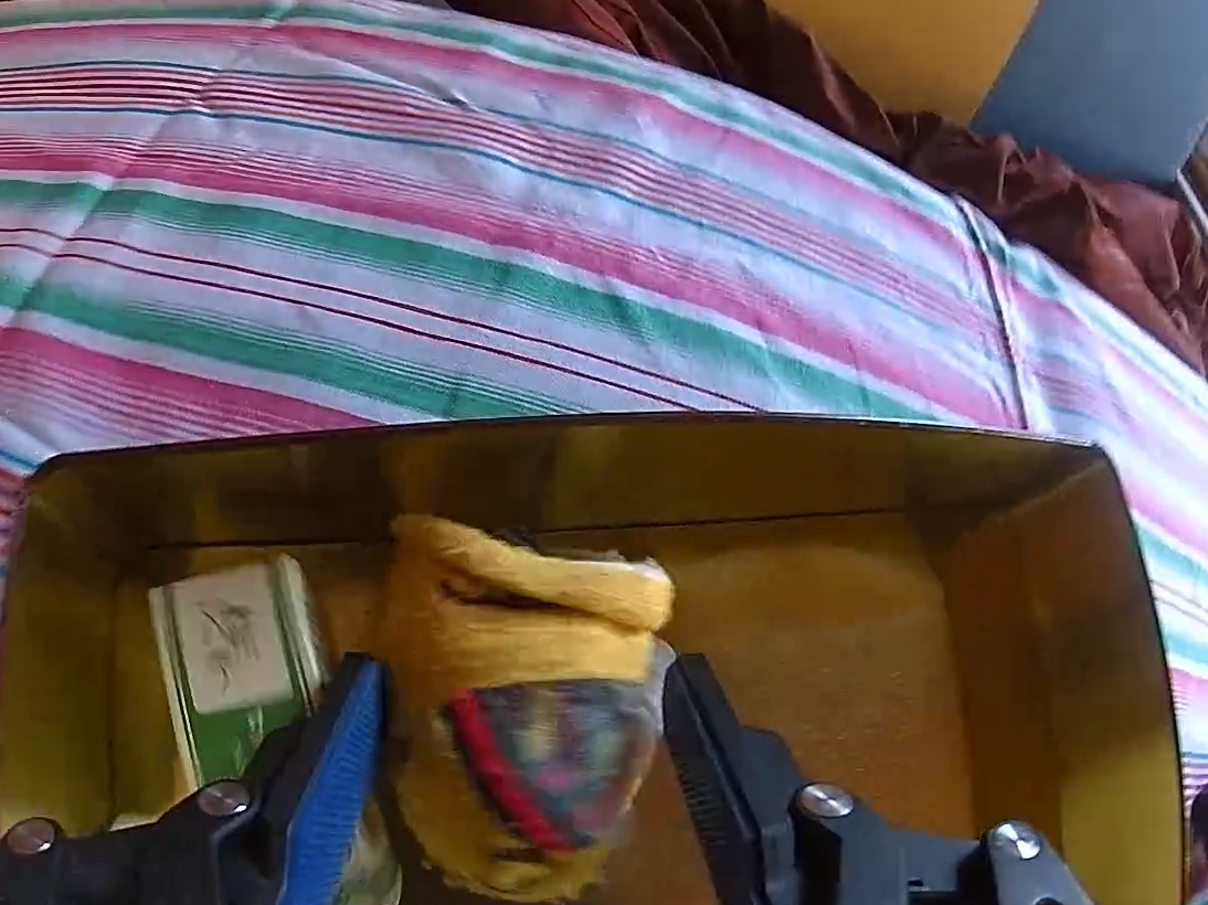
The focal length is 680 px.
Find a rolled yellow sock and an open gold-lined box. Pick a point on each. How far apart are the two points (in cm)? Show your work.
Rolled yellow sock: pixel (528, 667), depth ≈ 10.7 cm
Open gold-lined box: pixel (1058, 512), depth ≈ 16.1 cm
Difference in the image plane ≈ 16.5 cm
Depth difference = 16.1 - 10.7 = 5.4 cm
Distance = sqrt(difference in the image plane^2 + depth difference^2) = sqrt(16.5^2 + 5.4^2) = 17.4 cm
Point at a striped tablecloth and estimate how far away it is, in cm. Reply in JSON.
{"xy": [318, 236], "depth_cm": 19.2}
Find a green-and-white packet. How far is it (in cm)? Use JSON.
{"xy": [235, 656], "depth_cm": 11.0}
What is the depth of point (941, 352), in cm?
21.7
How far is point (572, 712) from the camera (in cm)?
10.4
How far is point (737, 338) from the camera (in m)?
0.200
